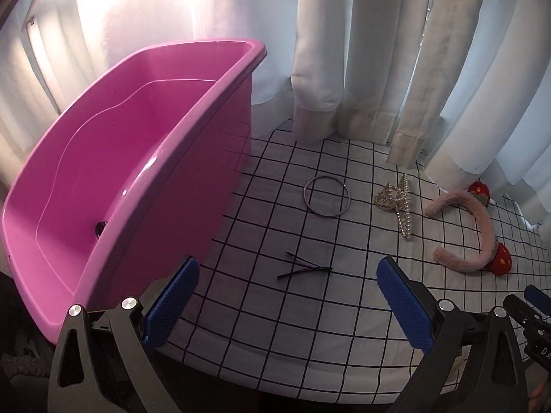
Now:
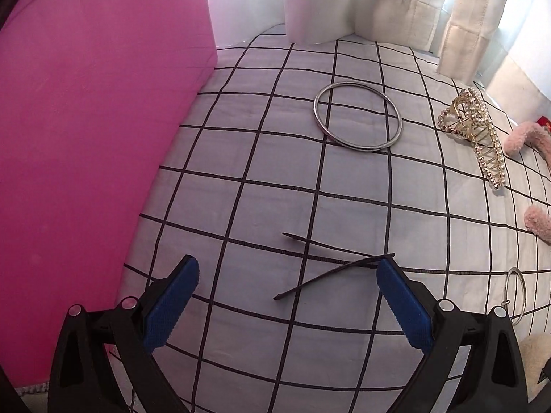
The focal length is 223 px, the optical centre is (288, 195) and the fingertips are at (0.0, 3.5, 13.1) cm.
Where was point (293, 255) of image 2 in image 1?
[288, 262]
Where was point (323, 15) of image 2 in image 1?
[317, 125]
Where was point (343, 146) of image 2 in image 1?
[315, 214]
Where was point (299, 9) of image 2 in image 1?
[302, 122]
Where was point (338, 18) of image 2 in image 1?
[326, 125]
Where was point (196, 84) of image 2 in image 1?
[240, 166]
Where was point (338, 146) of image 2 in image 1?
[313, 214]
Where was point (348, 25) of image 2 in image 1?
[333, 128]
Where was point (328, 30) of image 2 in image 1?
[318, 134]
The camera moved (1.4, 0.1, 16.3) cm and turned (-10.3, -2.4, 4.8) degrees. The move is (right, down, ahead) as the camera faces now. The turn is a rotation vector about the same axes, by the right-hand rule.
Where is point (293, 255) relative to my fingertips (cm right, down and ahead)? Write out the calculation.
Match in image 1: (288, 262)
Lens distortion: too large to triangulate
Estimated depth: about 12.2 cm
Right of the camera = (x - centre x) * depth / focal length = (293 - 288) * 12.2 / 223 = 0.3 cm
Down from the camera = (y - centre y) * depth / focal length = (255 - 195) * 12.2 / 223 = 3.3 cm
Offset = (right, down, depth) - fingertips = (0.3, 3.3, 12.2) - (0.0, 3.5, 13.1) = (0.3, -0.2, -0.9) cm
Would closing now pinch that exact spot? yes
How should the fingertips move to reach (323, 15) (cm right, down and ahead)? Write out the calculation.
Match in image 1: (317, 125)
Lens distortion: too large to triangulate
Estimated depth: about 17.1 cm
Right of the camera: about 3.6 cm
Down from the camera: about -18.4 cm
Offset = (right, down, depth) - fingertips = (3.6, -18.4, 17.1) - (0.0, 3.5, 13.1) = (3.6, -21.9, 4.0) cm
Would closing now pinch that exact spot? no
